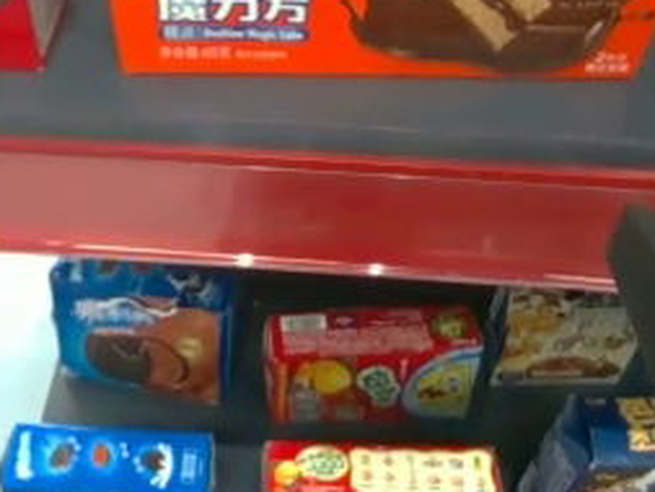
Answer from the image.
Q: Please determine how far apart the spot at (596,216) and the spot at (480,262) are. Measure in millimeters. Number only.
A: 34
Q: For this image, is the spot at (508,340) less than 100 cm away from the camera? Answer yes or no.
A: yes
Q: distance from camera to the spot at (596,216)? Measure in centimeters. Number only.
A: 25
